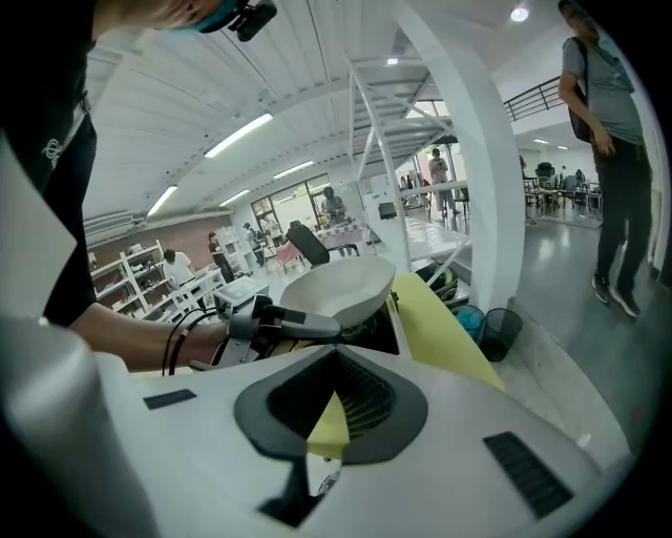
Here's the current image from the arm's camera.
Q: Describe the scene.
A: A wide-angle view shows a large white indoor workspace with a metal staircase, shelves, tables and several people. In front of the gripper, a pale bowl-shaped object sits by a yellow-green surface. A person in dark clothes is close on the left, and another stands on the right.
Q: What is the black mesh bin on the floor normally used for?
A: Holding trash
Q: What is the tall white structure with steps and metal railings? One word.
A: Staircase
Q: What's the camera depth reading for point (223, 145)? Give it in cm.
A: 160 cm
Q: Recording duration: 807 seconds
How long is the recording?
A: 807 seconds
